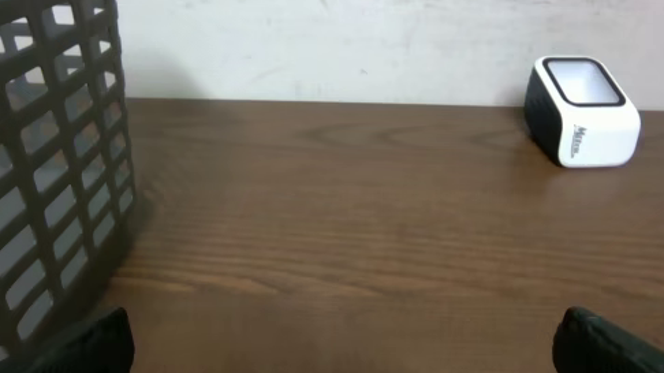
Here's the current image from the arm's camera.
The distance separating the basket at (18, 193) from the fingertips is nineteen centimetres.
